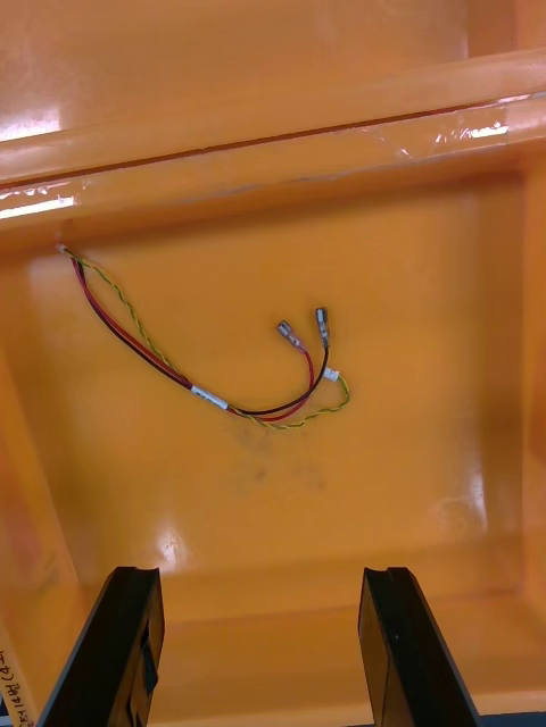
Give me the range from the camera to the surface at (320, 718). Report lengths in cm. About 24.9 centimetres
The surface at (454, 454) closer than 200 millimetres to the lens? No
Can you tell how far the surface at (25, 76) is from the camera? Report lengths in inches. About 8.7 inches
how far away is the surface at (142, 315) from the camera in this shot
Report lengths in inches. About 10.0 inches
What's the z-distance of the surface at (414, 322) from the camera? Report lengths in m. About 0.250 metres
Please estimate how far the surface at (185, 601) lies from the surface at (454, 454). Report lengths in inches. About 8.1 inches
